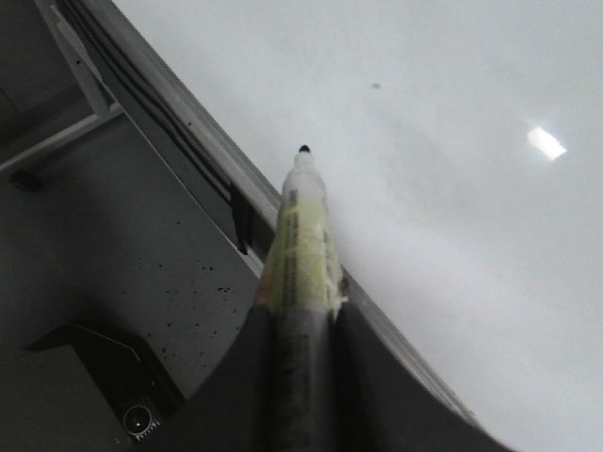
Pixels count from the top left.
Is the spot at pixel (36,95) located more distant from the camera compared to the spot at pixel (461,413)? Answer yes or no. yes
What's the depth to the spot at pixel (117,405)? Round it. approximately 83 centimetres
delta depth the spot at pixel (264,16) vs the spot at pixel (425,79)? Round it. approximately 4 centimetres
